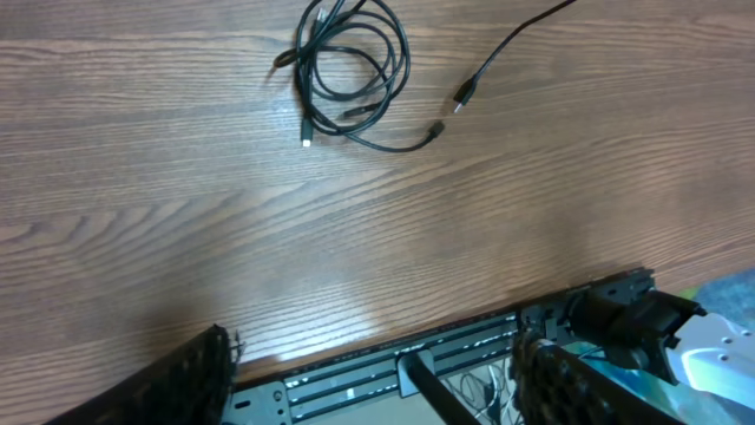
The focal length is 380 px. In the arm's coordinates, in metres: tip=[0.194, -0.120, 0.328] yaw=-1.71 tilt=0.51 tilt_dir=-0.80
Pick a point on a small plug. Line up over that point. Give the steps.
Small plug: at (463, 96)
Spot straight below the gripper: (274, 226)
Offset right in the image ≈ 0.224 m
Offset up in the image ≈ 0.157 m
Image right, in the arm's axes = (cos(yaw), sin(yaw)) = (cos(-1.71), sin(-1.71)) = (-0.139, -0.990)
Image up, in the arm's axes = (-sin(yaw), cos(yaw)) = (0.990, -0.139)
Move = offset right × image right + offset up × image up = 0.224 × (-0.139, -0.990) + 0.157 × (0.990, -0.139) = (0.124, -0.244) m
Target = tip + move = (0.194, -0.120) + (0.124, -0.244) = (0.318, -0.364) m
Distance to move = √(0.124² + (-0.244)²) = 0.274 m
Lined up already (within 0.02 m)? 0.274 ≥ 0.02, so no
